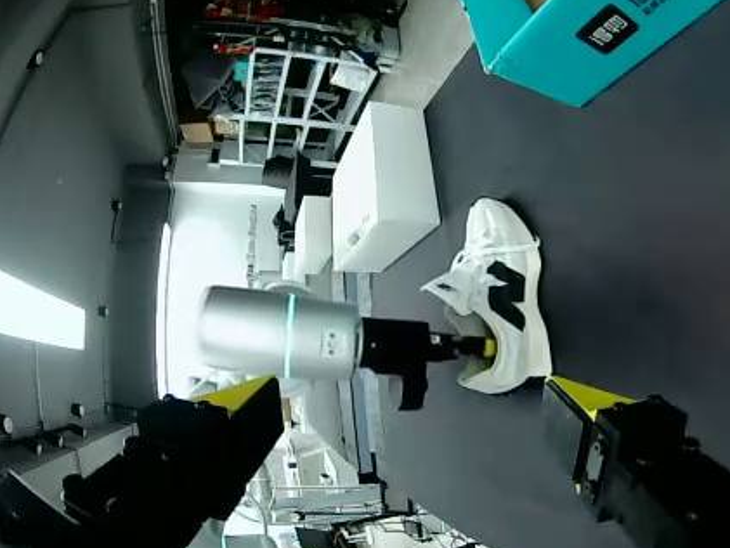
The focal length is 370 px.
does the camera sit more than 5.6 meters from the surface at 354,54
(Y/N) N
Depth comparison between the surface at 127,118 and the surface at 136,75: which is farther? the surface at 127,118
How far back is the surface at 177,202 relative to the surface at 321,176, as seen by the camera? 0.95 meters
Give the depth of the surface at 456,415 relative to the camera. 0.67 meters
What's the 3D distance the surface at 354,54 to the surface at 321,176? 1.39 meters
